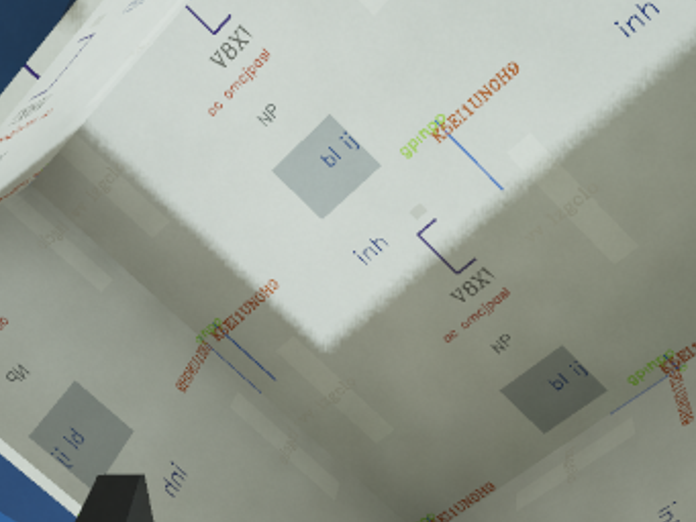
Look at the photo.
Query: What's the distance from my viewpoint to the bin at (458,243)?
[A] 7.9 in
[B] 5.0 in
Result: A
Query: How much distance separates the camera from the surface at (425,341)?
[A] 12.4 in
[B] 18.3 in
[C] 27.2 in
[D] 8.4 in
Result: D
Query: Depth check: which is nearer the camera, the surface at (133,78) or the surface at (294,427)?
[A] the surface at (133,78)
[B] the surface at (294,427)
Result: A
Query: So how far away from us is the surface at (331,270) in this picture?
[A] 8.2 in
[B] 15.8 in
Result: A
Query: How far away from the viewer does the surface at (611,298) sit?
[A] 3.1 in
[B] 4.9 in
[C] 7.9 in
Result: C
